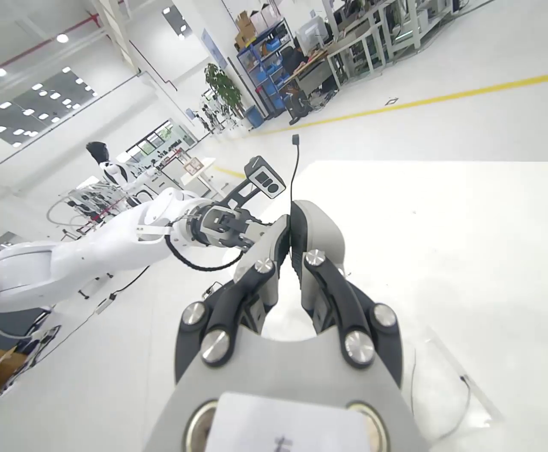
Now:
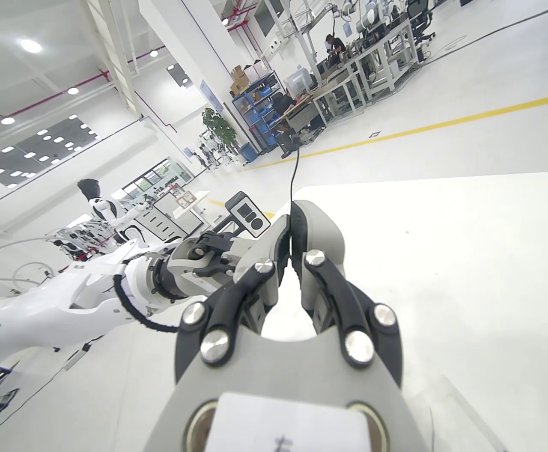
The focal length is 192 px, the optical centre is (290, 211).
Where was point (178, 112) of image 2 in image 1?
[178, 67]
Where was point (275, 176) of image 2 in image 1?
[283, 145]
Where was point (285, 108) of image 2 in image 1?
[296, 66]
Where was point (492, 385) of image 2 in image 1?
[467, 337]
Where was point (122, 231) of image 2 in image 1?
[134, 195]
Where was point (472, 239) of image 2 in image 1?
[473, 224]
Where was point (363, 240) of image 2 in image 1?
[373, 218]
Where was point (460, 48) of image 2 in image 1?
out of view
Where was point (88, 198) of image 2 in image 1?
[98, 162]
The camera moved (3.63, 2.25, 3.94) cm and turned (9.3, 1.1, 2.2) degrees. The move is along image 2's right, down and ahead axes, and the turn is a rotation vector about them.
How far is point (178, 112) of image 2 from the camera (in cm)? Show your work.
In image 1: (178, 67)
Lens distortion: small
Without the rotation = (178, 67) rotated by (-9.3, -1.1, -2.2) degrees = (180, 113)
Parallax in x = 180 - 178 = 2 px, too small to triangulate
Depth by eye ≈ 623.8 cm
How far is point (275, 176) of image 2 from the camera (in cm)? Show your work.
In image 1: (283, 145)
Lens distortion: small
Without the rotation = (283, 145) rotated by (-9.3, -1.1, -2.2) degrees = (278, 179)
Parallax in x = 278 - 275 = 3 px, too small to triangulate
Depth by eye ≈ 343.4 cm
